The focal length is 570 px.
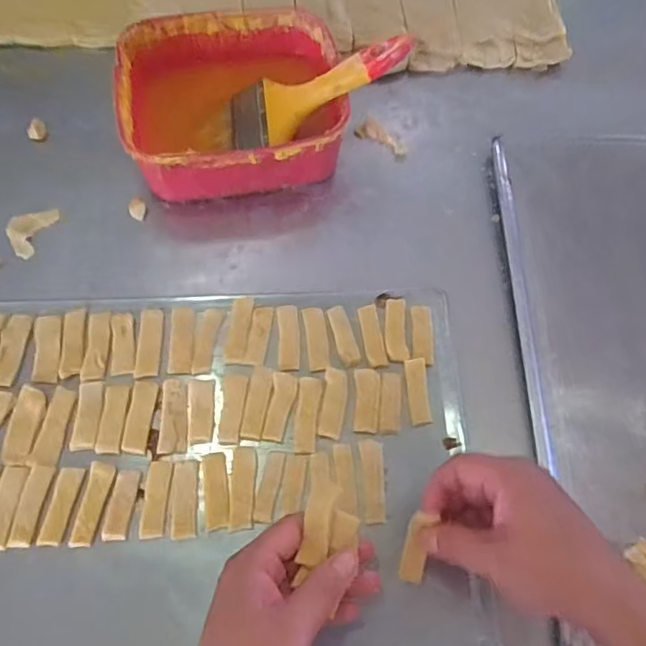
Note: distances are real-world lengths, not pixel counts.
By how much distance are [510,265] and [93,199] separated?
38.3 centimetres

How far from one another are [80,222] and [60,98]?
154 millimetres

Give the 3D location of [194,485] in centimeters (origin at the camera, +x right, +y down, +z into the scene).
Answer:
(-9.7, 12.2, 42.9)

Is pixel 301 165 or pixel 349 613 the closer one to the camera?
pixel 349 613

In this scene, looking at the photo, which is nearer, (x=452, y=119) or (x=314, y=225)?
(x=314, y=225)

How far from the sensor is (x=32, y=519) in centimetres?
41.2

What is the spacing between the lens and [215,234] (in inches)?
20.58

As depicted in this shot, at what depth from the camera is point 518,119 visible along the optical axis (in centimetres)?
58.0

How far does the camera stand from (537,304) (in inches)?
19.18

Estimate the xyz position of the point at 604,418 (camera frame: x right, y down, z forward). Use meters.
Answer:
(0.224, 0.076, 0.452)

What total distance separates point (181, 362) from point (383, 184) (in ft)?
0.84

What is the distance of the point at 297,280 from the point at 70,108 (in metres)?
0.29

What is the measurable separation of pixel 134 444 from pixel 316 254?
0.739 feet

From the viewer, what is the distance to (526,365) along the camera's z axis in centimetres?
46.9

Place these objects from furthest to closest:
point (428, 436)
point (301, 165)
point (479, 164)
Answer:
1. point (479, 164)
2. point (301, 165)
3. point (428, 436)

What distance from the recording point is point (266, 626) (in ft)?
1.00

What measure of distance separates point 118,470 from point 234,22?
0.42 meters

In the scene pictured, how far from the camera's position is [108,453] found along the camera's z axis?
1.414 ft

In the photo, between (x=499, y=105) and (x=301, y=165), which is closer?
(x=301, y=165)

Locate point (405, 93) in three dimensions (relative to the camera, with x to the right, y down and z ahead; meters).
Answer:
(0.087, -0.244, 0.603)

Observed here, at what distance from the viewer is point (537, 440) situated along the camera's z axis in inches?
17.46

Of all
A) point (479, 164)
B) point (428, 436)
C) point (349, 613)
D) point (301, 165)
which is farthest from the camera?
point (479, 164)

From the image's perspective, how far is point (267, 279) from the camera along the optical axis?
0.51 meters
